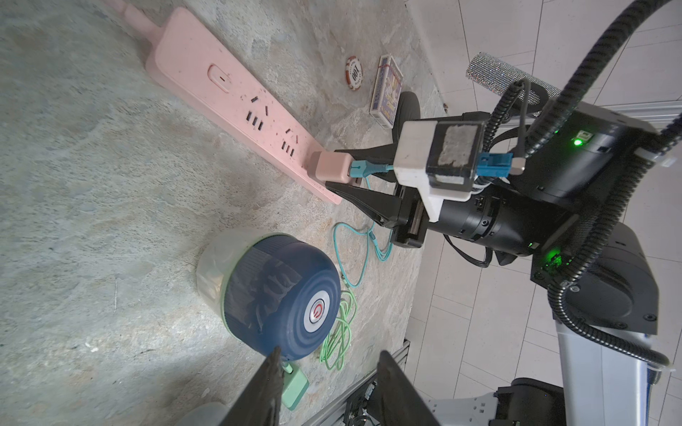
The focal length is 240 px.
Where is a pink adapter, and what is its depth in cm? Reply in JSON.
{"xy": [193, 65], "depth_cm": 16.8}
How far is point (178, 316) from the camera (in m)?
0.207
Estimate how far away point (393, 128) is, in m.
0.457
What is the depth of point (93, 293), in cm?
16.1
